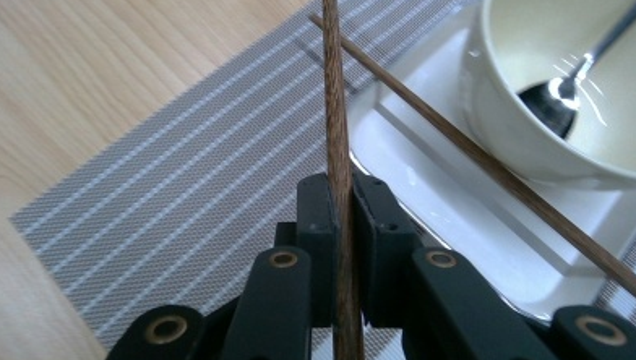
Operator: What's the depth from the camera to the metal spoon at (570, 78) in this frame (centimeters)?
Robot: Looking through the camera, the metal spoon at (570, 78) is about 19.0 centimeters away.
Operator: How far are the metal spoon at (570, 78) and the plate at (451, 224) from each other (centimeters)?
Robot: The segment joining the metal spoon at (570, 78) and the plate at (451, 224) has a length of 9.9 centimeters.
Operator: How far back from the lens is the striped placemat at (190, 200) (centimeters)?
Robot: The striped placemat at (190, 200) appears at a camera distance of 18.4 centimeters.
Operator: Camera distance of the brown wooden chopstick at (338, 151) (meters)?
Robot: The camera sees the brown wooden chopstick at (338, 151) at a depth of 0.119 meters.
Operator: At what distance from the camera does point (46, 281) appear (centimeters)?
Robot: Point (46, 281) sits 16.5 centimeters from the camera.
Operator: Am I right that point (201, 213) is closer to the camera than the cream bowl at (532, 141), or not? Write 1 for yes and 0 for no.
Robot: 0
